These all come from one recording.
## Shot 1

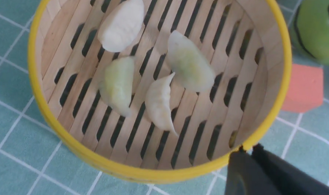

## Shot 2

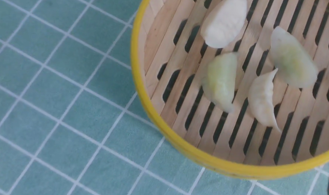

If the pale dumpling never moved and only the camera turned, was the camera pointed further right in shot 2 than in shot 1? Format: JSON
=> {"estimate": "no"}
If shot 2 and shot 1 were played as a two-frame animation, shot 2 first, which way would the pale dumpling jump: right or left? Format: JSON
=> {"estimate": "left"}
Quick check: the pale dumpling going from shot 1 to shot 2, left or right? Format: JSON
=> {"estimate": "right"}
